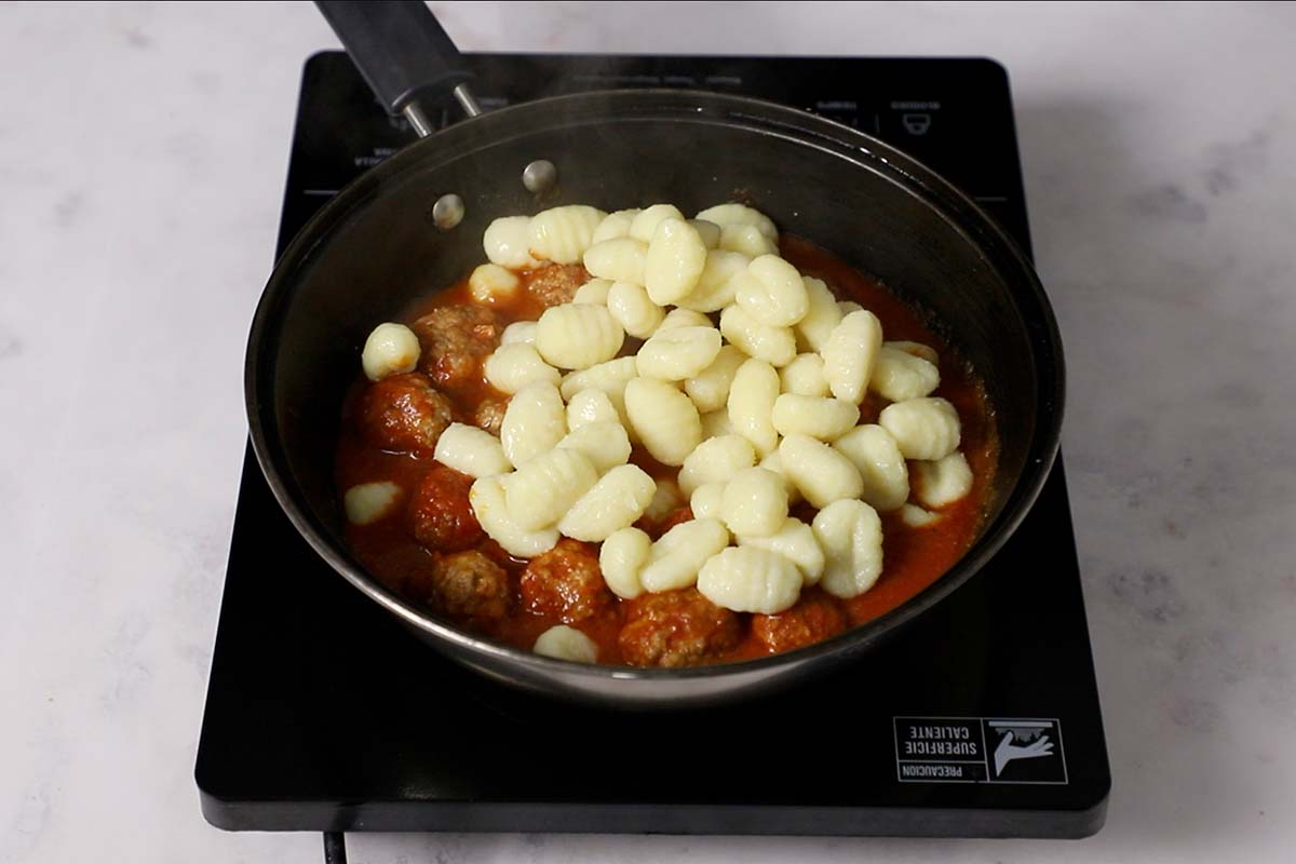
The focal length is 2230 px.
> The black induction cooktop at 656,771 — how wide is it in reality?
approximately 0.275 m
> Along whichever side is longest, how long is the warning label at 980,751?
approximately 0.052 m
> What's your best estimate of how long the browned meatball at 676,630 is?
approximately 0.038 m
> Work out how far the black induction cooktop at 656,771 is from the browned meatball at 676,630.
approximately 0.044 m
